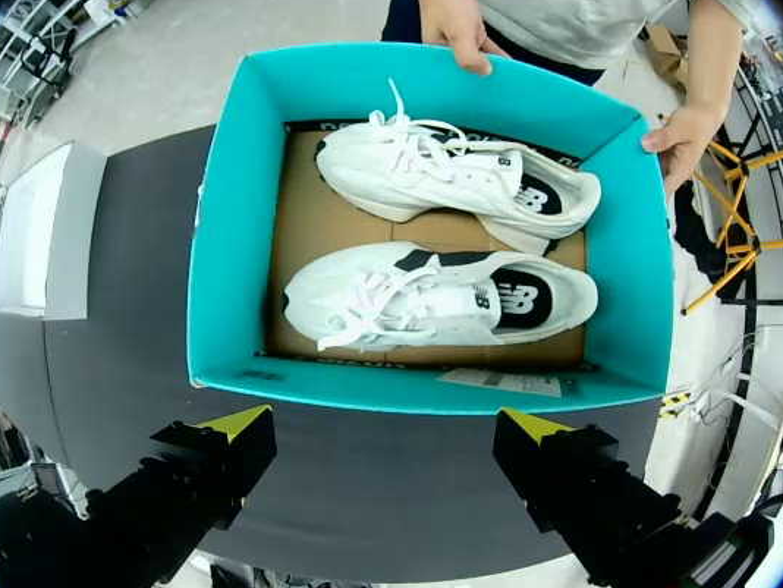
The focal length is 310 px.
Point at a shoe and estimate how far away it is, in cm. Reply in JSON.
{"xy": [376, 295], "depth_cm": 25.9}
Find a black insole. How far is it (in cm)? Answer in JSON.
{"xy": [525, 295], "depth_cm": 27.3}
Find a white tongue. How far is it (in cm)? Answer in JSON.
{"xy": [477, 301], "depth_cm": 25.7}
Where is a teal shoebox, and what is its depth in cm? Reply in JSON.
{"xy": [307, 82], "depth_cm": 25.3}
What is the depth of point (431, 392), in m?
0.229
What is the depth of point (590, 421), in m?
0.351
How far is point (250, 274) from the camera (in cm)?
28.8
